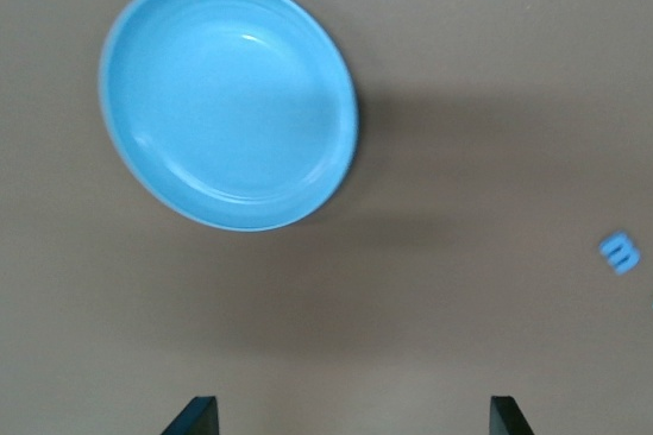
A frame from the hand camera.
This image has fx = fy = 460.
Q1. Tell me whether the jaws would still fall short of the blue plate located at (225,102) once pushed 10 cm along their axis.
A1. Yes.

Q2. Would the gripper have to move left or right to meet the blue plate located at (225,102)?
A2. Left.

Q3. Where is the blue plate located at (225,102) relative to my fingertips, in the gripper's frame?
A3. Left by 11.9 cm, up by 14.9 cm and forward by 22.2 cm.

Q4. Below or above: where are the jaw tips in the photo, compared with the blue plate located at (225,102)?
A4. Below.

